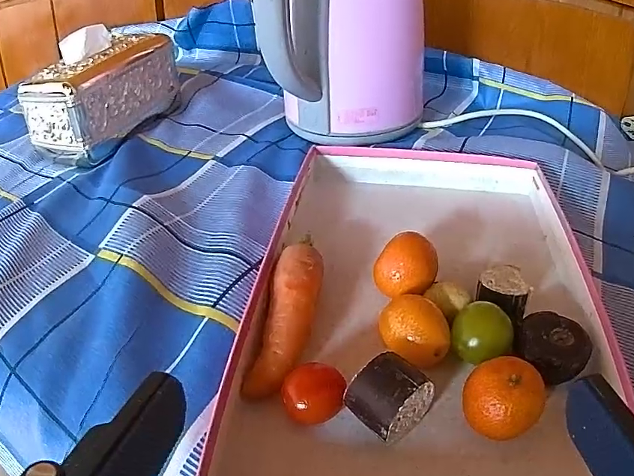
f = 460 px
(1) If I'm looking through this camera, how far away is the silver tissue box? Tell me briefly.
Solution: 365 mm, roughly.
(2) To grasp the carrot, what opening width is needed? Tell me briefly.
Solution: I'd estimate 23 mm.
(3) In this picture, how far from the camera is the carrot? Tell me briefly.
Solution: About 240 mm.
(4) Tell me the distance from the viewpoint to the pink kettle. Tell me briefly.
Solution: 338 mm or so.
